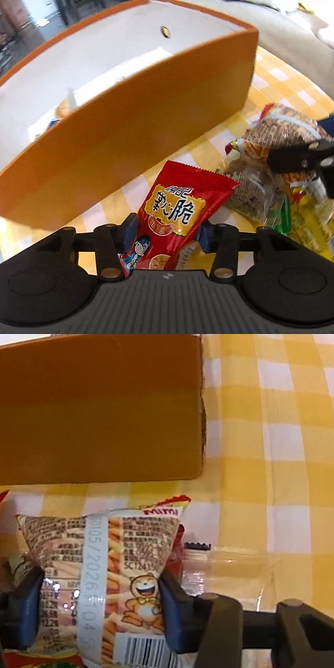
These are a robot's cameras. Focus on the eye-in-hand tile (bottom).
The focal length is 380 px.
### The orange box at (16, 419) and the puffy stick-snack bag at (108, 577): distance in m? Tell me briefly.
Going straight from the orange box at (16, 419) to the puffy stick-snack bag at (108, 577) covers 0.11m.

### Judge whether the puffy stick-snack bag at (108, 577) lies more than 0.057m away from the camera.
Yep.

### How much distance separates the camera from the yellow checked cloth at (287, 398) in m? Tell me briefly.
In this image, the depth of the yellow checked cloth at (287, 398) is roughly 0.26m.

